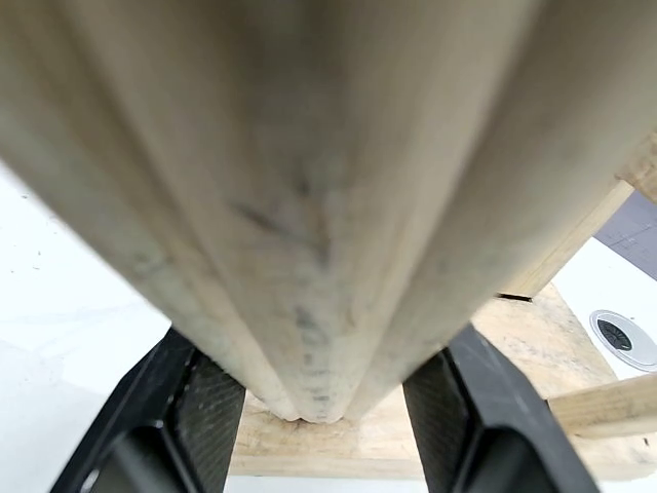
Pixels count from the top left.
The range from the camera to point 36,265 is 18.3 centimetres.
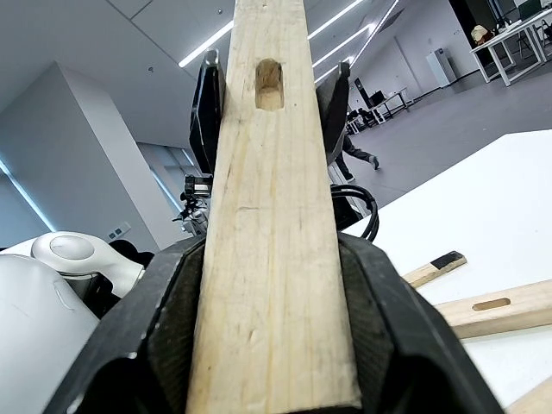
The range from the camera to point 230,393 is 6.1 centimetres.
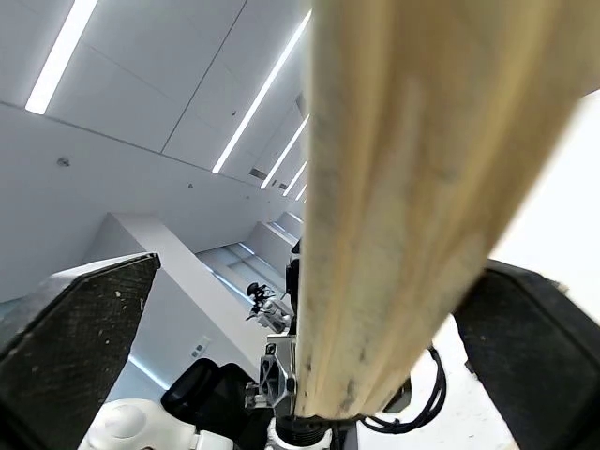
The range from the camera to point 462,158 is 6.2 centimetres.
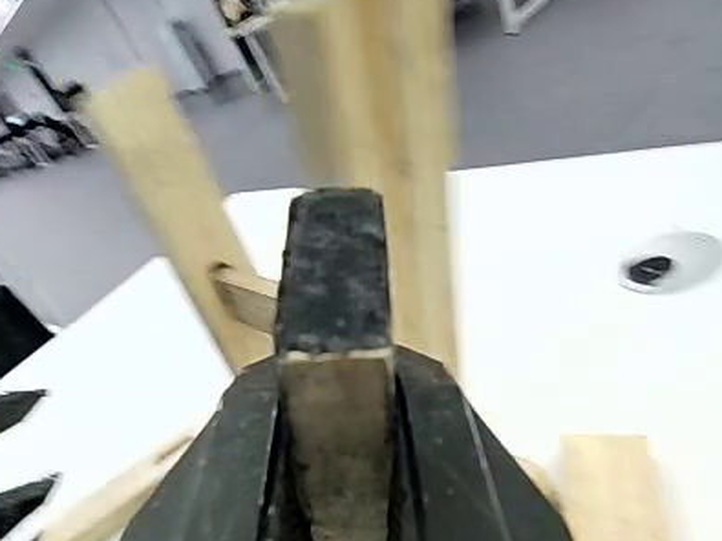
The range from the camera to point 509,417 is 30.0 centimetres.
